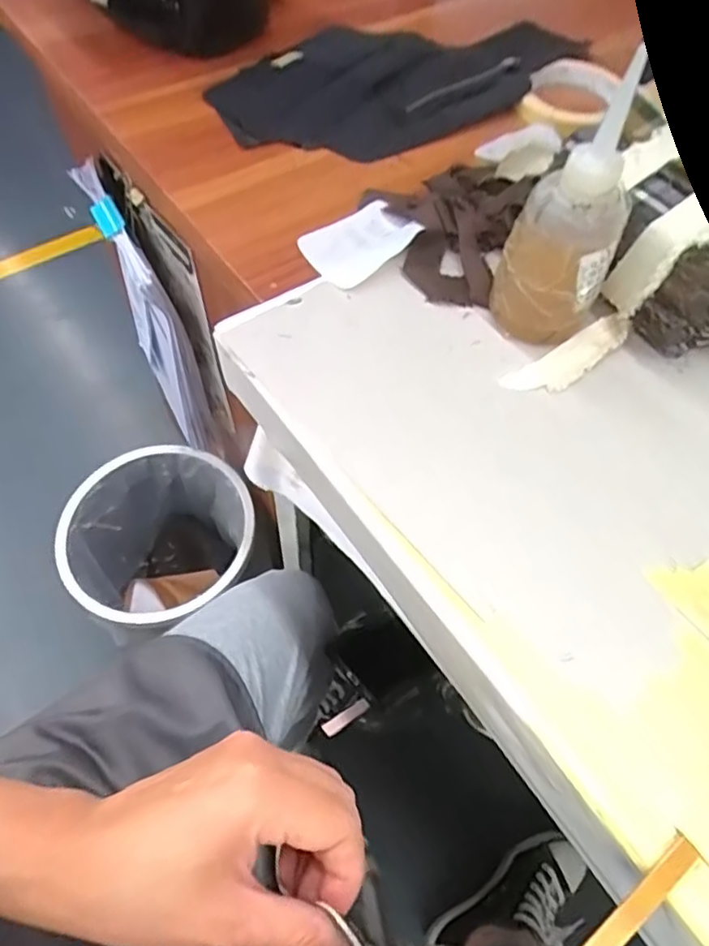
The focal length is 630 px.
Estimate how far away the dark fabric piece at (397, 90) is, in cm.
61.1
